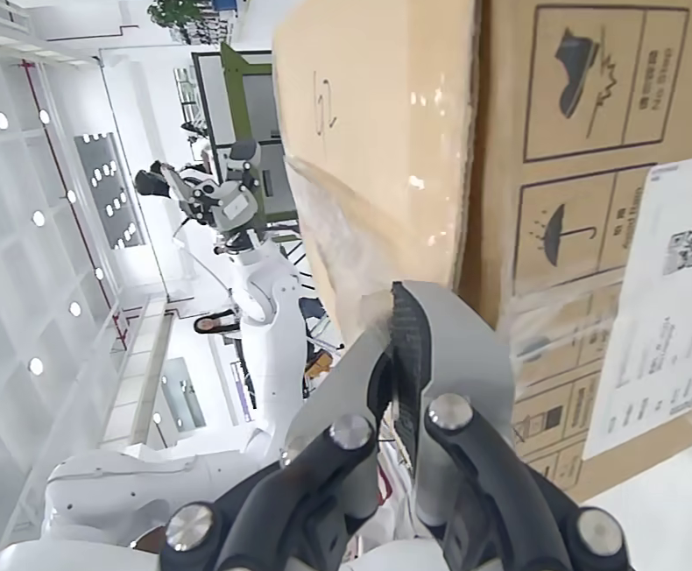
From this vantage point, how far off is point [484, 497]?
7 centimeters
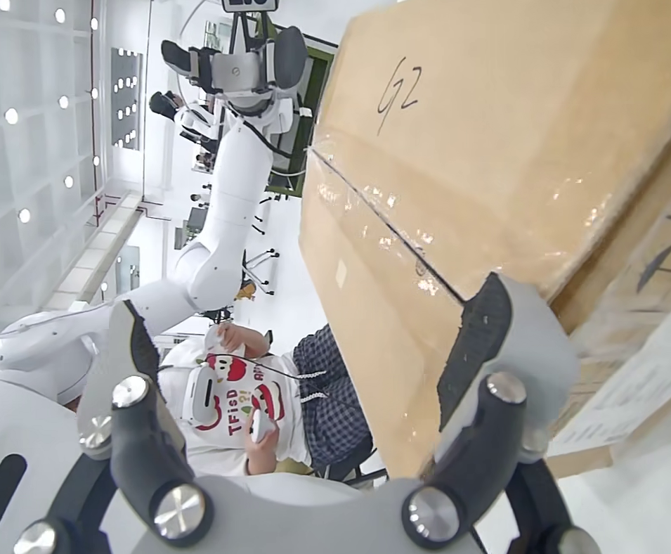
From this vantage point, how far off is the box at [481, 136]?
13 centimeters
